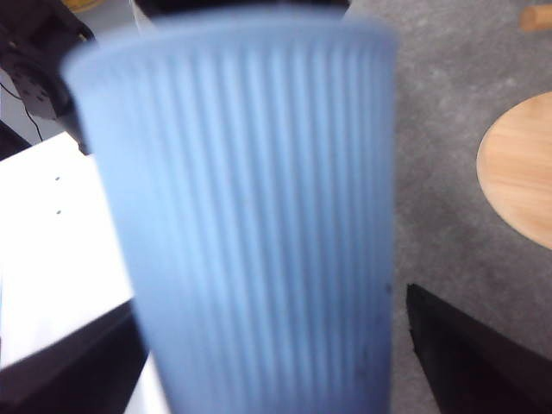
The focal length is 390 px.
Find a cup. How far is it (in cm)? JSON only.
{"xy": [250, 224], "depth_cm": 6.8}
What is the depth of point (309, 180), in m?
0.068
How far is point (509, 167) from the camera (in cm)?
29.2
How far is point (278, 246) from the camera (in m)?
0.069
